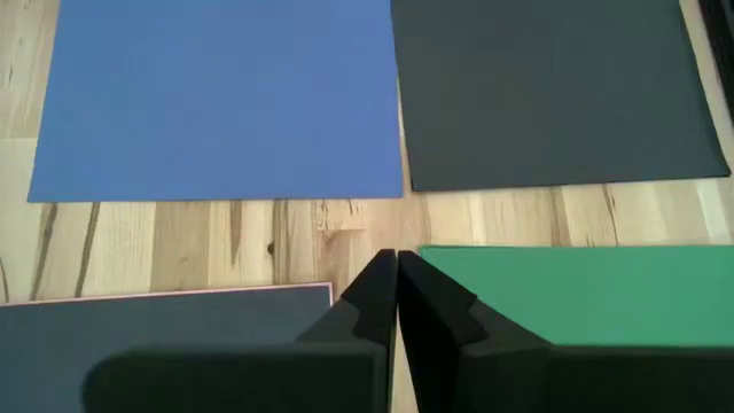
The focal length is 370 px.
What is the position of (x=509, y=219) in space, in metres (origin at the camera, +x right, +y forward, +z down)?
(0.125, 0.320, 0.011)

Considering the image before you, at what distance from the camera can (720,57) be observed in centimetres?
36.7

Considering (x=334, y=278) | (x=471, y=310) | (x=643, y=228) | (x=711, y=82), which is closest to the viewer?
(x=471, y=310)

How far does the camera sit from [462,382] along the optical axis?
5.7 centimetres

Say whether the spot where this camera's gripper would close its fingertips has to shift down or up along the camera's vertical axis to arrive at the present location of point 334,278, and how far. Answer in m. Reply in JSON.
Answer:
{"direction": "down", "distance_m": 0.039}

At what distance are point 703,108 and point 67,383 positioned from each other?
1.961ft

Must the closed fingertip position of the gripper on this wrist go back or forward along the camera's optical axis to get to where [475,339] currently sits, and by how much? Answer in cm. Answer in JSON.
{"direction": "back", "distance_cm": 5.0}

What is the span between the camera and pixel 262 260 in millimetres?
297

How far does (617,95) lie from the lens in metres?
0.355

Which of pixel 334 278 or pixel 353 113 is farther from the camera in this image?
pixel 353 113

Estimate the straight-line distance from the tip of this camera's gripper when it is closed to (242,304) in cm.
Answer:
21.5

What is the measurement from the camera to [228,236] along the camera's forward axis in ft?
0.980

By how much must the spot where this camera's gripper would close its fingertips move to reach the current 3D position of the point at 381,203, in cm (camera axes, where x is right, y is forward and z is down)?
(0.3, 20.6, -2.1)

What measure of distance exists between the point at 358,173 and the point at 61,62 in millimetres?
277

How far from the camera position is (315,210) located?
30.9 centimetres

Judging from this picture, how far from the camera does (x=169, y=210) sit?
0.300 m

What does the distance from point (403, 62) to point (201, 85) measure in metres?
0.184

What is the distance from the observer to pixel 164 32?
0.334 metres

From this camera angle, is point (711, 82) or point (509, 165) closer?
point (509, 165)

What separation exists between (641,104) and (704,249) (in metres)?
0.143

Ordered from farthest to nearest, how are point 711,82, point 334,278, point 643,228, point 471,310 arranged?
point 711,82 > point 643,228 > point 334,278 > point 471,310

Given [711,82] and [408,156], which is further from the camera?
[711,82]

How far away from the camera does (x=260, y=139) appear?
319 mm

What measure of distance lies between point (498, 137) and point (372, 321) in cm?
30.9

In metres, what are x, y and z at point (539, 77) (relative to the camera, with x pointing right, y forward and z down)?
(0.168, 0.354, -0.124)

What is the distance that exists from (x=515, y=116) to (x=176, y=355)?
14.14 inches

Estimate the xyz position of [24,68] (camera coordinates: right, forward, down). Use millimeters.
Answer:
(-293, 316, -119)
